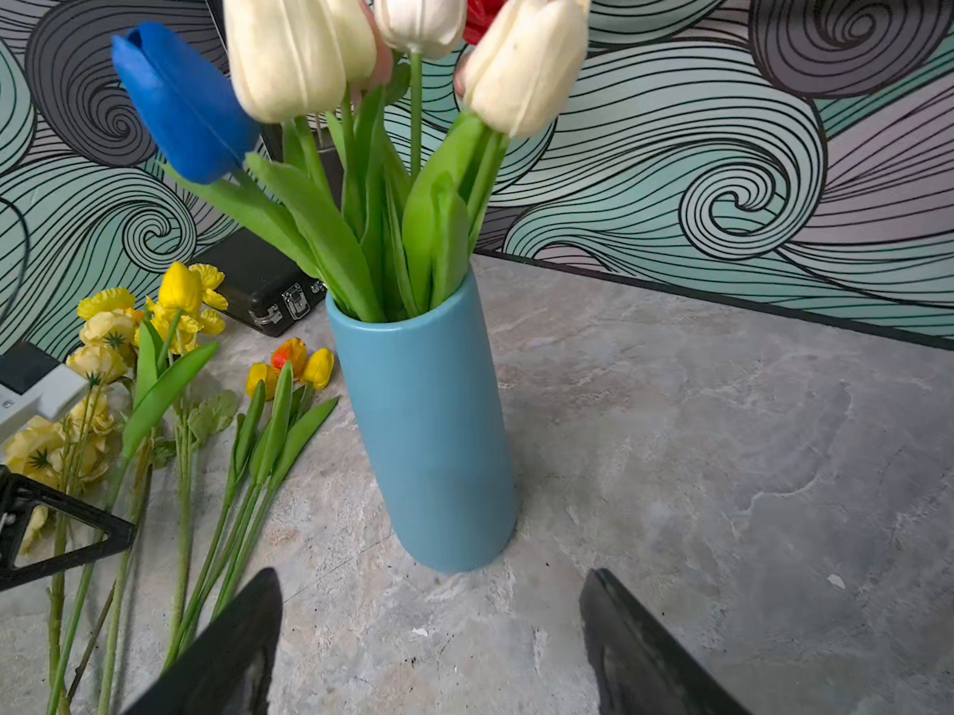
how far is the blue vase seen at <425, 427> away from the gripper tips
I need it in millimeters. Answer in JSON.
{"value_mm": 119}

